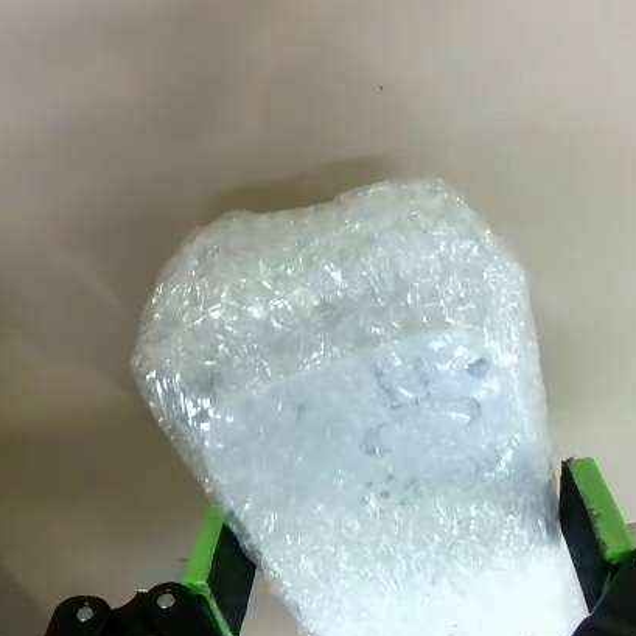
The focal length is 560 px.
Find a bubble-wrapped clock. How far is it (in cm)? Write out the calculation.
Pixel: (367, 431)
Edge pixels: (198, 477), (545, 411)
Size in the image = √((545 - 198)² + (477 - 411)²) = 353 px
Physical size ≈ 7.8 cm
Depth = focal length × physical size / size in the image = 560 × 7.8 / 353 = 12.4 cm
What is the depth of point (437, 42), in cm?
12.9
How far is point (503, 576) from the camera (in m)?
0.13
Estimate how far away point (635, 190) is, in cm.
14.8
